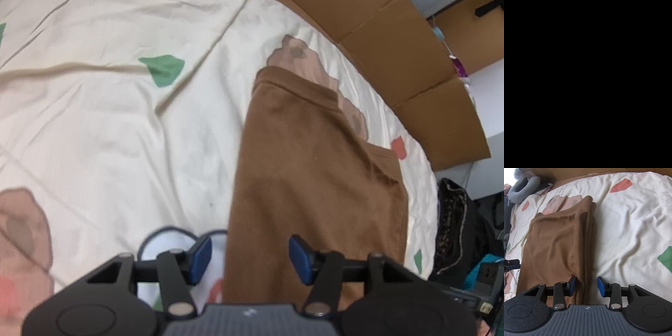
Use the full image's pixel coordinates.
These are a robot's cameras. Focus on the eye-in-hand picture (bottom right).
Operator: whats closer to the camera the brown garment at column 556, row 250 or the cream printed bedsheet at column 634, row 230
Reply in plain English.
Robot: Of the brown garment at column 556, row 250 and the cream printed bedsheet at column 634, row 230, nearest the camera position is the cream printed bedsheet.
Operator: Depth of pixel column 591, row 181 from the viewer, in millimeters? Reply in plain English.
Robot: The range from the camera to pixel column 591, row 181 is 296 millimeters.
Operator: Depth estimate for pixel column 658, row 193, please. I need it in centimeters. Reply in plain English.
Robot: In camera coordinates, pixel column 658, row 193 has a depth of 15.6 centimeters.
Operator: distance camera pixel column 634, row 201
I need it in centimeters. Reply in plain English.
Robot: Pixel column 634, row 201 appears at a camera distance of 18.6 centimeters.
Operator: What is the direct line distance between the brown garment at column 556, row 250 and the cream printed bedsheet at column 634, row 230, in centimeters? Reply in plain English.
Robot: The distance from the brown garment at column 556, row 250 to the cream printed bedsheet at column 634, row 230 is 17.5 centimeters.
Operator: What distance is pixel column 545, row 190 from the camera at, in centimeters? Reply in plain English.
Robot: In camera coordinates, pixel column 545, row 190 has a depth of 50.9 centimeters.
